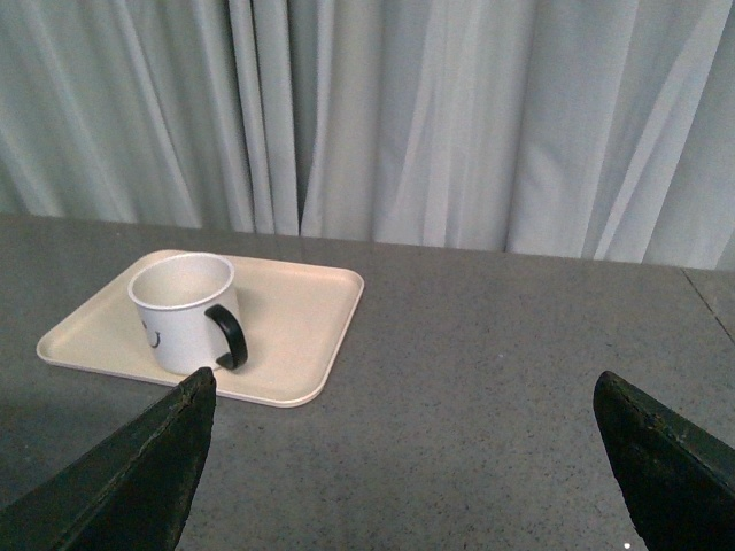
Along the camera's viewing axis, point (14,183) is 746 millimetres out.
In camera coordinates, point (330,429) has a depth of 388 millimetres.
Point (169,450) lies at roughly 79 millimetres from the camera.
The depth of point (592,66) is 471 millimetres.
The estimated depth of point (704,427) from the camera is 385 millimetres.
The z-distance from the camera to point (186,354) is 426 millimetres.
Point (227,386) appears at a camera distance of 430 millimetres.
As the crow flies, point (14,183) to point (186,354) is 571 millimetres.
